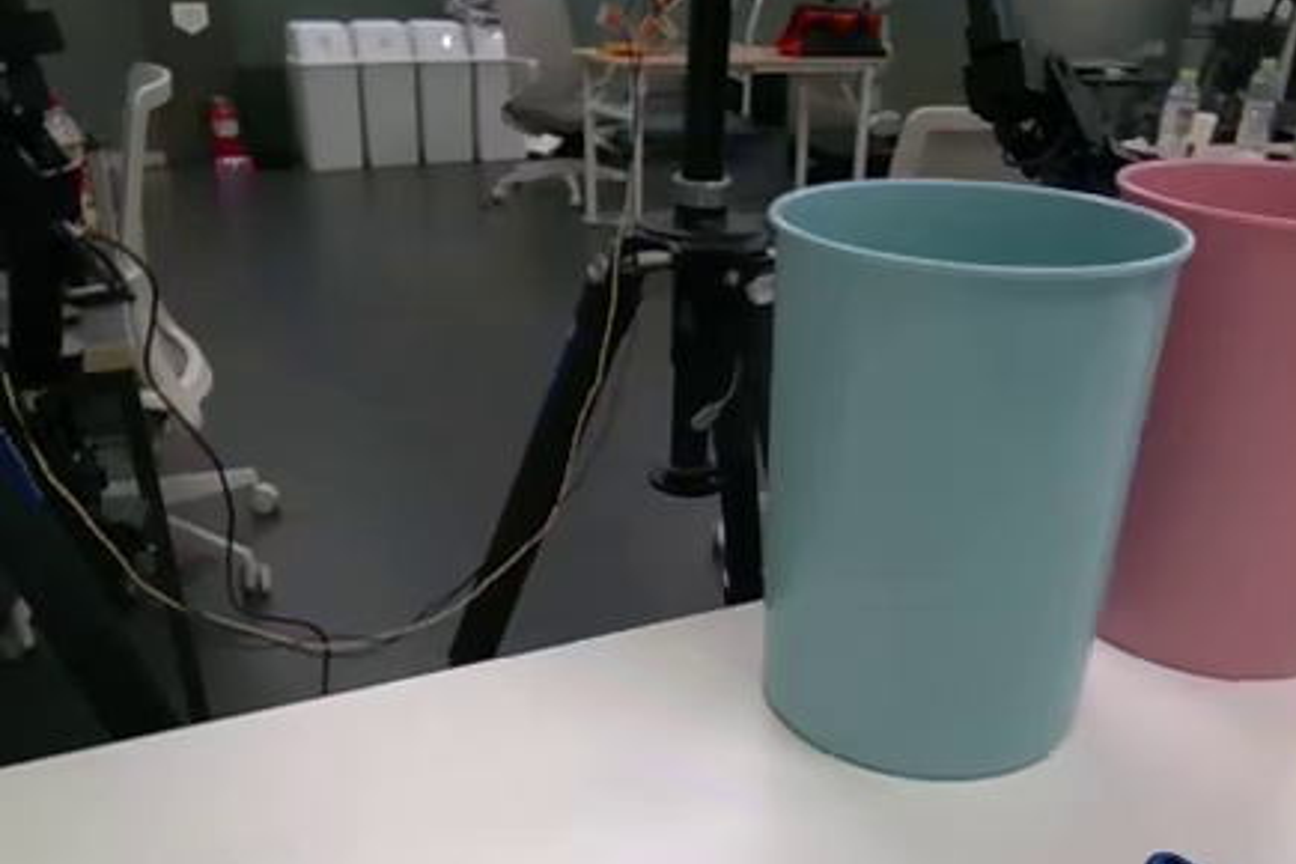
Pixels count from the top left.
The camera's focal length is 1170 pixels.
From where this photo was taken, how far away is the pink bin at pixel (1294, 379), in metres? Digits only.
0.497
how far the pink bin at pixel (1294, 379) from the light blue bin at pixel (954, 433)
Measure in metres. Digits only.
0.183
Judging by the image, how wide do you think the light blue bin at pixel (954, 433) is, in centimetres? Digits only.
14.1
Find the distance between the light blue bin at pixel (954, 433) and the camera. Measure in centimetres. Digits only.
41.9
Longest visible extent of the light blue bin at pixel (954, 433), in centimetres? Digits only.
26.3
